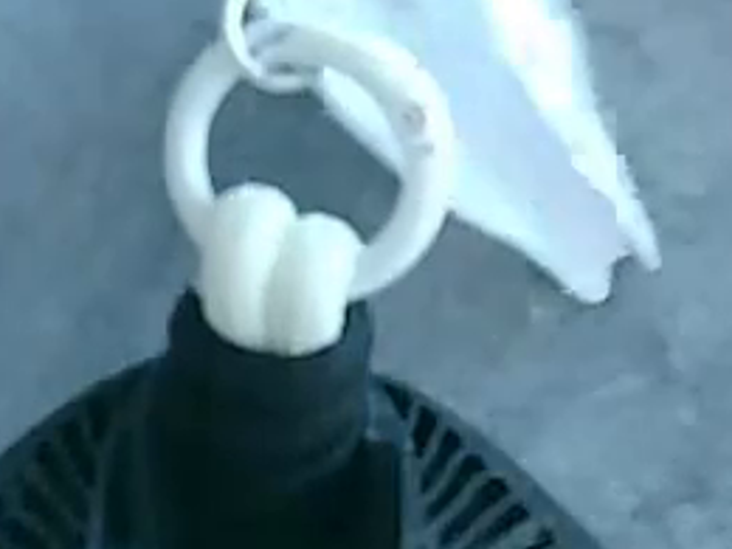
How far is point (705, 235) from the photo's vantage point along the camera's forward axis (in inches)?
11.39

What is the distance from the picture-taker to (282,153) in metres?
0.28

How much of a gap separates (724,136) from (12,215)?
0.17m

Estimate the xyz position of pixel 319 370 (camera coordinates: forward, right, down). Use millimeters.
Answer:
(114, -4, 8)

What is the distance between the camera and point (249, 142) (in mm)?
278

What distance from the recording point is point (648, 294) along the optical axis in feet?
0.92

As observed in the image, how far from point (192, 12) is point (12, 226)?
69mm

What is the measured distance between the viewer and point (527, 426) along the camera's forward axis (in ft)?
0.85

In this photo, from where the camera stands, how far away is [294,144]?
280 millimetres

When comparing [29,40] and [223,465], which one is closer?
[223,465]

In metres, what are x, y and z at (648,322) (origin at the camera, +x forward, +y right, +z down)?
(0.276, 0.061, 0.010)

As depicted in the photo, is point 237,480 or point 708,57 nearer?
point 237,480

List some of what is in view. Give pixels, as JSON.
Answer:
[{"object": "white ring", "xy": [311, 119]}]

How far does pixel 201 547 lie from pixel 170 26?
190 mm

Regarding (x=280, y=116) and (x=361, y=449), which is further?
(x=280, y=116)

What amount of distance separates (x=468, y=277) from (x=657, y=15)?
9.5 centimetres

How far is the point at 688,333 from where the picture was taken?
276 mm

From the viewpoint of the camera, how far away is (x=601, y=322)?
0.27 meters
